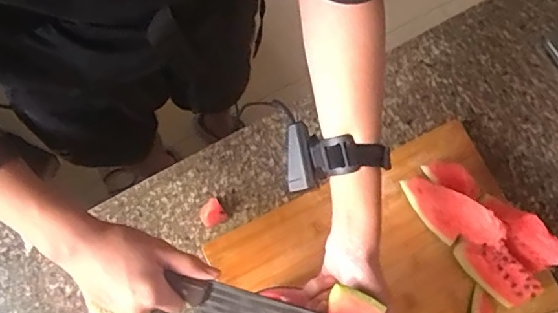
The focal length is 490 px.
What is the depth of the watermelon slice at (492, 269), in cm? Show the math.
Edge pixels: (459, 239), (528, 299)
True size ≈ 11.0 cm
Apparent size = √((528 − 459)² + (299 − 239)²) = 91 px
Depth = focal length × true size / apparent size = 490 × 11.0 / 91 = 59.2 cm
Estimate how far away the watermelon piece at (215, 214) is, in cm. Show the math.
Edge pixels: (209, 198), (223, 221)
True size ≈ 3.4 cm
Apparent size = √((223 − 209)² + (221 − 198)²) = 27 px
Depth = focal length × true size / apparent size = 490 × 3.4 / 27 = 61.7 cm
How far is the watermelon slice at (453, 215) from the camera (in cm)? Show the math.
Edge pixels: (399, 182), (499, 242)
True size ≈ 13.5 cm
Apparent size = √((499 − 399)² + (242 − 182)²) = 117 px
Depth = focal length × true size / apparent size = 490 × 13.5 / 117 = 56.5 cm
